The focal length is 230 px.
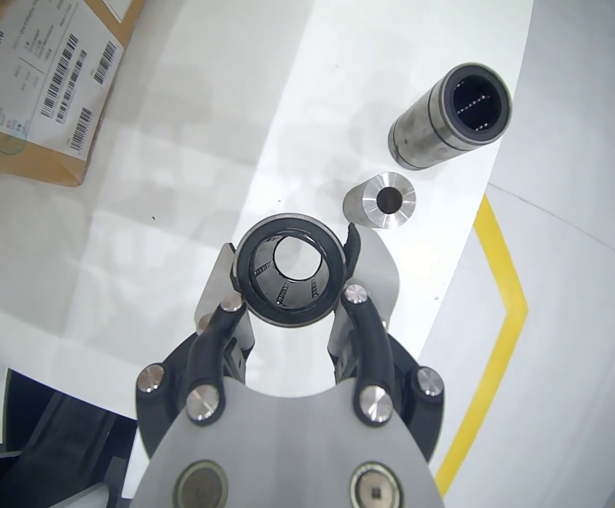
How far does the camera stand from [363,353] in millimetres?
70

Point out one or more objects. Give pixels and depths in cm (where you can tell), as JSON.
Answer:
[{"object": "small steel sleeve", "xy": [380, 205], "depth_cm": 15.4}, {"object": "black-ended bearing", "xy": [289, 302]}]

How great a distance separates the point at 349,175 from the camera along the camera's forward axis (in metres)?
0.196

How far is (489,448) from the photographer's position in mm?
892

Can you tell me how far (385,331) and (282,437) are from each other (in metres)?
0.044

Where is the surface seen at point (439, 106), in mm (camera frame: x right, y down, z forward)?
(83, -81, 128)

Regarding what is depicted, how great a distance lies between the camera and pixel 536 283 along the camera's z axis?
85.6cm

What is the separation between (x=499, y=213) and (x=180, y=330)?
3.585ft

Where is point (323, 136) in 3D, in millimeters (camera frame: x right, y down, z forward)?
(21, -91, 192)

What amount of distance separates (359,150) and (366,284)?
145 mm

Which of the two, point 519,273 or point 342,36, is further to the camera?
point 519,273

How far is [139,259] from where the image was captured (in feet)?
0.628

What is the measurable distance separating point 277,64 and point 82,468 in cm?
78.7

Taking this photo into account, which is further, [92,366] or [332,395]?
[92,366]

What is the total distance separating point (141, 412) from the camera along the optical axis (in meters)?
0.063

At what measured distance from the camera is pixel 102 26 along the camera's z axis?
0.146 meters

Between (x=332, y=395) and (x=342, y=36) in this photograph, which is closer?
(x=332, y=395)

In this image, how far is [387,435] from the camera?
0.051m
